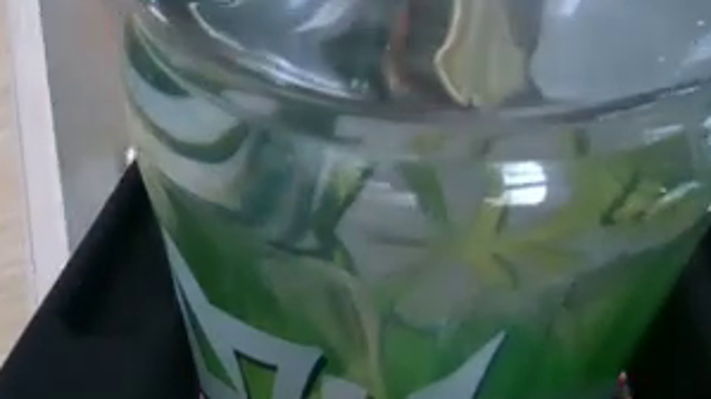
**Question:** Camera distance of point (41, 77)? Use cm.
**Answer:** Close to 39.0 centimetres.

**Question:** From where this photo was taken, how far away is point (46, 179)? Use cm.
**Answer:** I'd say 36.6 centimetres.

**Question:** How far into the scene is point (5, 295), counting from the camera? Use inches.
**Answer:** Somewhere near 13.9 inches.

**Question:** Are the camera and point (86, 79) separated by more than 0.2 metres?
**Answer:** yes

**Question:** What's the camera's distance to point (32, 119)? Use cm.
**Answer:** 37.9 centimetres from the camera.

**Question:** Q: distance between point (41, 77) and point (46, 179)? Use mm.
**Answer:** Roughly 59 millimetres in a straight line.

